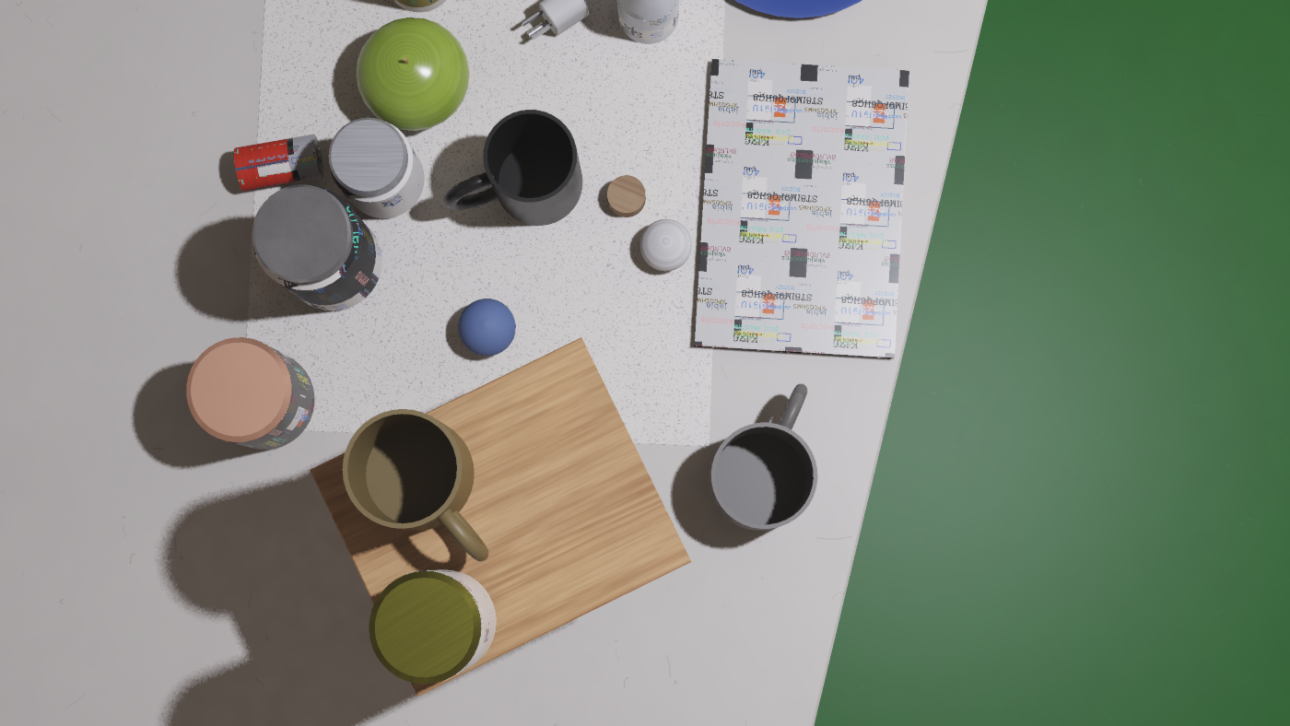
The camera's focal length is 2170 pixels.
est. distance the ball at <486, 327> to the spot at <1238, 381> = 4 ft.
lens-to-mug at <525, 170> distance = 5 ft.
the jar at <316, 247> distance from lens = 5 ft.
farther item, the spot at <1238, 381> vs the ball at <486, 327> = The spot at <1238, 381>.
